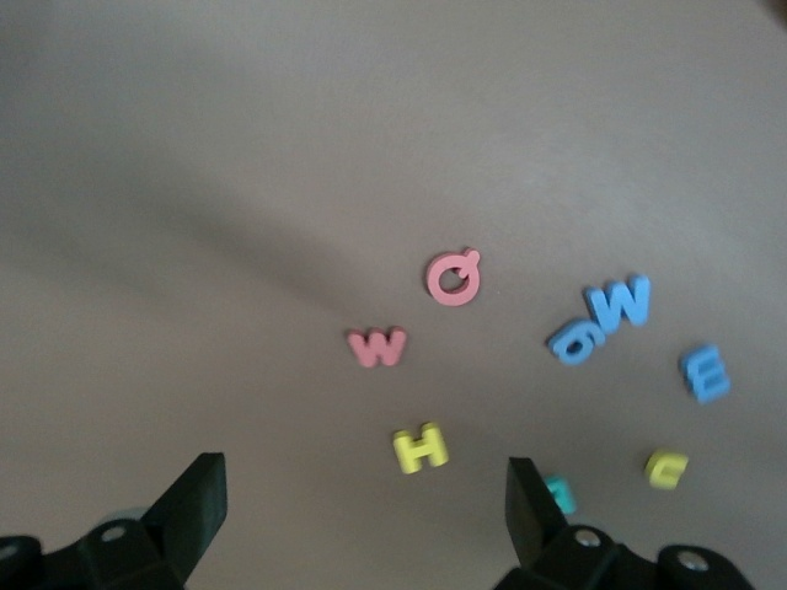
**What translation of the gripper, in its own frame, lands the fingertips on the blue letter at column 630, row 301? Reply in plain English.**
The displacement from the fingertips to the blue letter at column 630, row 301 in the end-effector frame is 15.9 cm right, 4.9 cm up and 14.4 cm forward.

**Is the tool tip left of the yellow letter at column 411, row 451? Return a boolean.**
True

**The yellow letter at column 411, row 451 — depth? Reply in plain English.**
The range from the camera to the yellow letter at column 411, row 451 is 33.0 cm.

